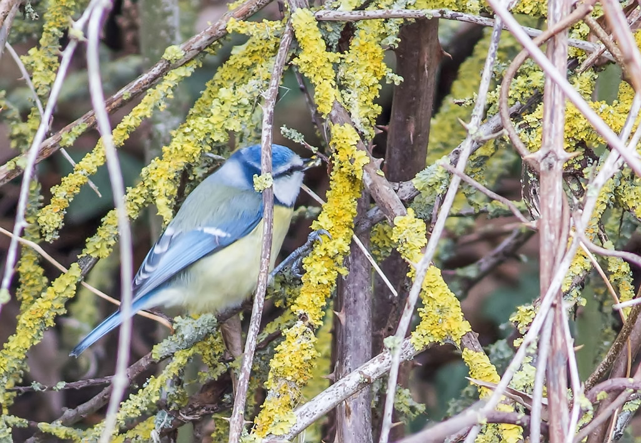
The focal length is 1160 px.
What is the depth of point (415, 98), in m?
0.402
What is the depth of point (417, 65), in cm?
40.0
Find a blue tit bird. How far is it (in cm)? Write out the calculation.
Location: (214, 240)
Edges: (77, 354), (297, 156)
Size in pixels = sqrt((297 - 77)^2 + (354 - 156)^2) = 296 px
Real size: about 10.9 cm
Depth = focal length * real size / size in pixels = 1160 * 10.9 / 296 = 42.7 cm
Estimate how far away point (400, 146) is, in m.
0.407
